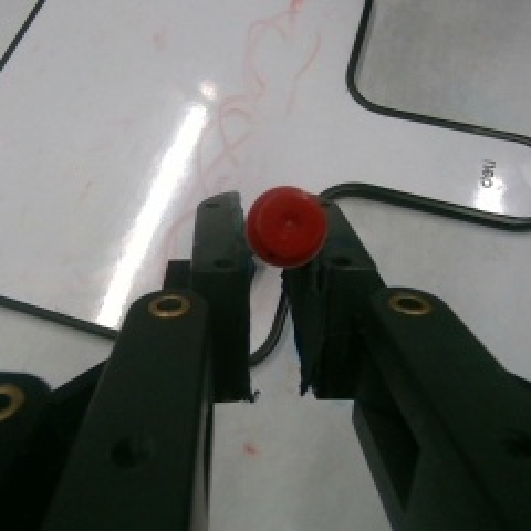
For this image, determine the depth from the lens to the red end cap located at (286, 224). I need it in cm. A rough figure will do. 8 centimetres
